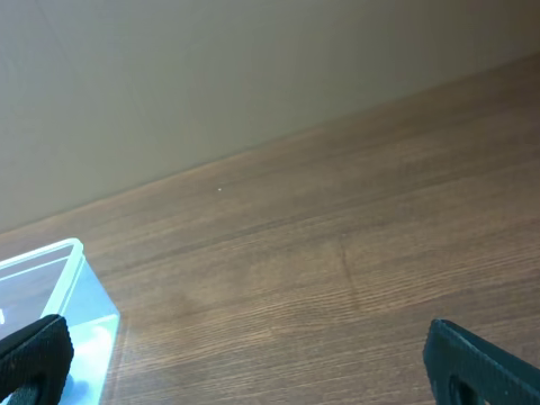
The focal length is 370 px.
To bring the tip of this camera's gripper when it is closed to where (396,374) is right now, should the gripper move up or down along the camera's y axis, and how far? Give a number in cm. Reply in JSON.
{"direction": "down", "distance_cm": 8.1}

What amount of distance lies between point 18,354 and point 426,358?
0.318ft

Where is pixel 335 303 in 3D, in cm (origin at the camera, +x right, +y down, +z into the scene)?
(5.5, 8.5, 31.3)

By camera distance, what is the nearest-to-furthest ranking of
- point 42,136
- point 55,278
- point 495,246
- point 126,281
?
point 495,246 < point 55,278 < point 126,281 < point 42,136

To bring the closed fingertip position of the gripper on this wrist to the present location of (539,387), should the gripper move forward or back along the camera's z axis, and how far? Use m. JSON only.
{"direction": "back", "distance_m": 0.031}

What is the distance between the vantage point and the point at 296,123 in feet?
2.03

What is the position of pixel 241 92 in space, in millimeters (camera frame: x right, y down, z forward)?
(-46, -175, 581)

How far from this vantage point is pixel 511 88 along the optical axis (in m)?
0.54

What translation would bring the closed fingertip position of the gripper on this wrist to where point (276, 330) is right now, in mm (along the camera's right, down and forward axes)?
(11, 73, 213)

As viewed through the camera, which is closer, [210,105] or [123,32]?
[123,32]

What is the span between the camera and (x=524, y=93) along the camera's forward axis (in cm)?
50.9

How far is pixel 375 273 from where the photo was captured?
1.076ft

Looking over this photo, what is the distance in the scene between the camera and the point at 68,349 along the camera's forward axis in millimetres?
91

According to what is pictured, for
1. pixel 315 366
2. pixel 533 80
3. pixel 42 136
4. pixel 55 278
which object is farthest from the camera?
pixel 42 136

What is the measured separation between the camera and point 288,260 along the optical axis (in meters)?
0.37

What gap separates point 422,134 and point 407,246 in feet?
0.73

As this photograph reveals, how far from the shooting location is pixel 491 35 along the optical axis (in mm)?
581

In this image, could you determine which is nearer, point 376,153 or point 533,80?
point 376,153

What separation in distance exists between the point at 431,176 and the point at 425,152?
2.14 inches

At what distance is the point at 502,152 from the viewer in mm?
419

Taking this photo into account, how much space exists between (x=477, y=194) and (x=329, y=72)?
12.09 inches

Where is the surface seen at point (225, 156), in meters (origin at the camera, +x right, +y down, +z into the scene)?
(-0.078, -0.079, 0.630)

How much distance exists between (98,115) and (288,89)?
0.31 meters

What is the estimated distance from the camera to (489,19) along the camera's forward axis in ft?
1.87

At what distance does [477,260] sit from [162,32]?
489 mm

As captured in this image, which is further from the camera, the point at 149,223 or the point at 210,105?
the point at 210,105

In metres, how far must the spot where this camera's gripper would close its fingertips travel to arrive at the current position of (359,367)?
0.20
